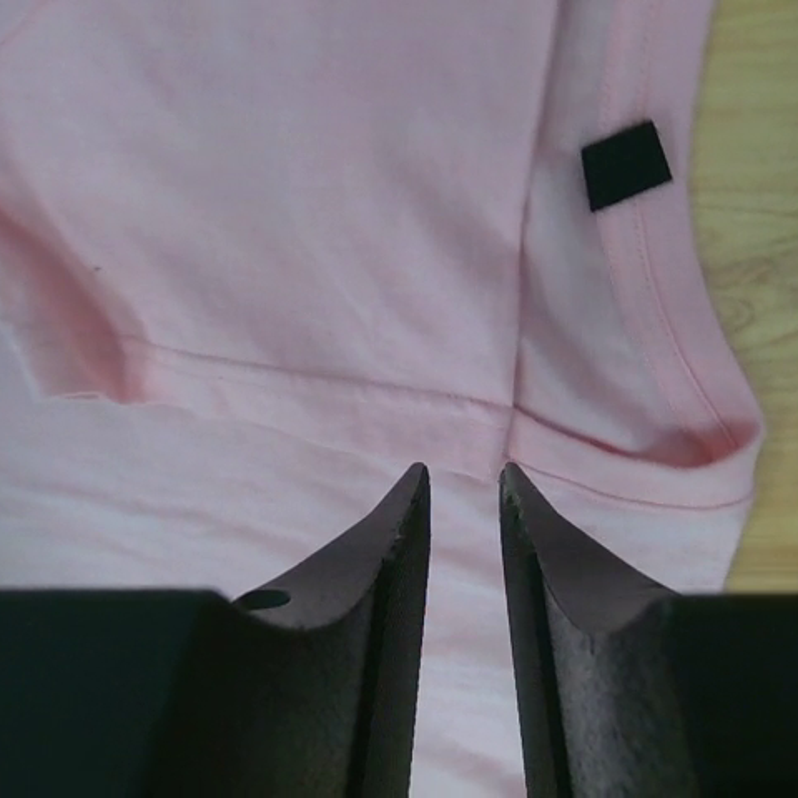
Input: Bucketing x into two bins where bin 0 is the left half, which does the black tag @ <627, 165> fall in, column 0 or column 1?
Output: Column 1
Input: Would the black tag @ <627, 165> sit on the right once the photo is rotated through 180 degrees?
Output: No
